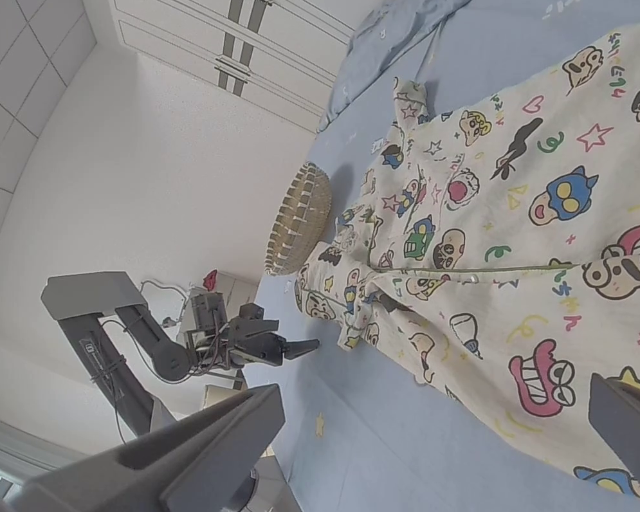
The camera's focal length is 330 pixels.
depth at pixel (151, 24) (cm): 179.3
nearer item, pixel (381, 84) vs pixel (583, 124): pixel (583, 124)
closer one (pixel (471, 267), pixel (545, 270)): pixel (545, 270)
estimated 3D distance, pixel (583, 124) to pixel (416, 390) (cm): 26.8
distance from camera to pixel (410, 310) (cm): 31.7
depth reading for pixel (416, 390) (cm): 28.5
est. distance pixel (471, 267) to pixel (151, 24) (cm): 242.9
